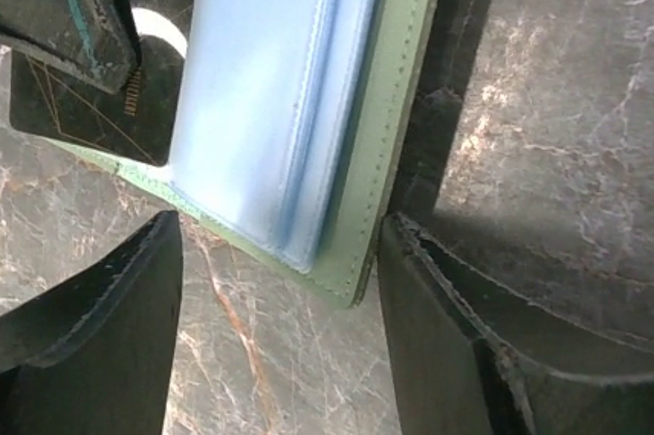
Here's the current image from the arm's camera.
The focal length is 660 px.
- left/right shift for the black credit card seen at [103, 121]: Left by 0.052 metres.
